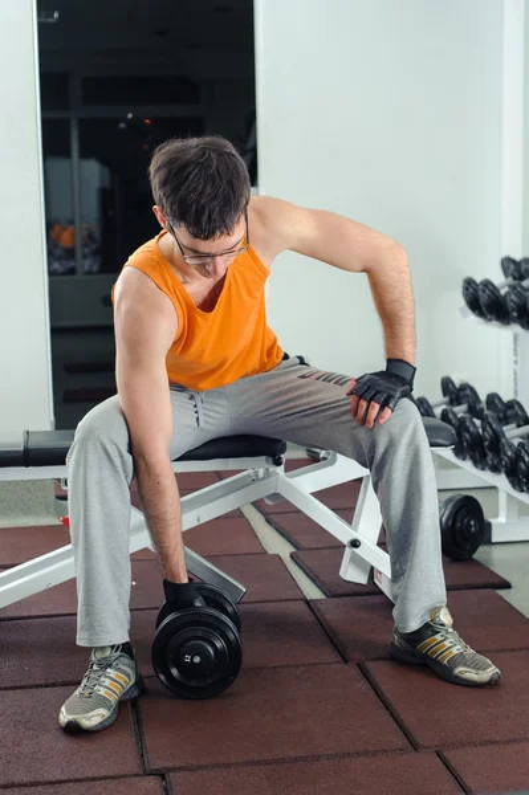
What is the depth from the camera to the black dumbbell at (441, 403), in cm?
335.4
